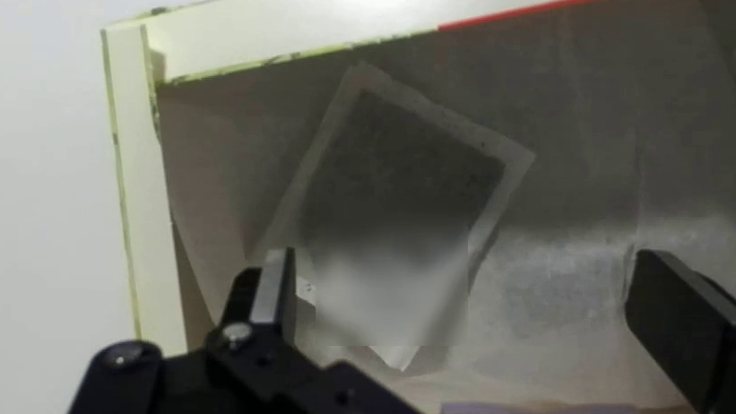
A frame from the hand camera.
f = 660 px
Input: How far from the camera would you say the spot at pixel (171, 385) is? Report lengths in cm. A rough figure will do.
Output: 11 cm
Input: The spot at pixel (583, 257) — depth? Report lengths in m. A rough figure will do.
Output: 0.18 m
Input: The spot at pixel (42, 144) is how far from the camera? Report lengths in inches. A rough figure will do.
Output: 13 in
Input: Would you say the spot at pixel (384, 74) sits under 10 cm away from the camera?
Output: No
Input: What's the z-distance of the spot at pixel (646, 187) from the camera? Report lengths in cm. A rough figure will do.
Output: 18 cm
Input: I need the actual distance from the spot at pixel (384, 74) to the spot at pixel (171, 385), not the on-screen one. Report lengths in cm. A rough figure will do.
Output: 12 cm
